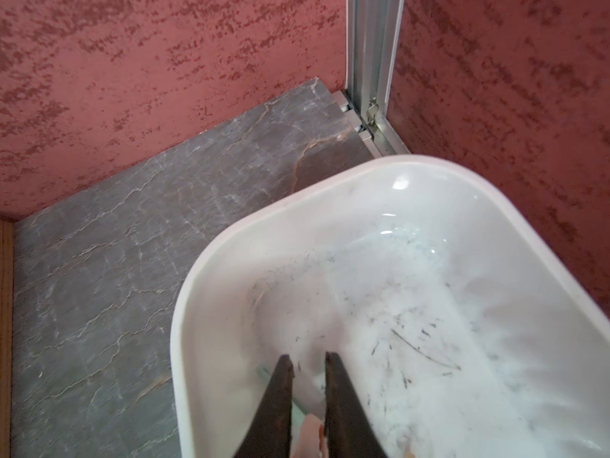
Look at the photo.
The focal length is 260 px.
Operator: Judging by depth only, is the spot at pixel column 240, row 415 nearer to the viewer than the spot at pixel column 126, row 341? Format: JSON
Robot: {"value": true}
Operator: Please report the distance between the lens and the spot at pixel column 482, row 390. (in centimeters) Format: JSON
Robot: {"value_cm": 14.5}
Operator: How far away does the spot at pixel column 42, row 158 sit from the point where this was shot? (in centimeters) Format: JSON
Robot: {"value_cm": 20.8}
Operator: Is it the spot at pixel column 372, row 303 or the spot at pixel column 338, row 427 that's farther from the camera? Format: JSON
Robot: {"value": "spot at pixel column 372, row 303"}
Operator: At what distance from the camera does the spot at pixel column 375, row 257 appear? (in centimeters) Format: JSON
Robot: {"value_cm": 17.9}
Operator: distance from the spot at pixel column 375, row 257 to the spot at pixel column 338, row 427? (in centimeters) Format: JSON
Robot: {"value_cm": 12.6}
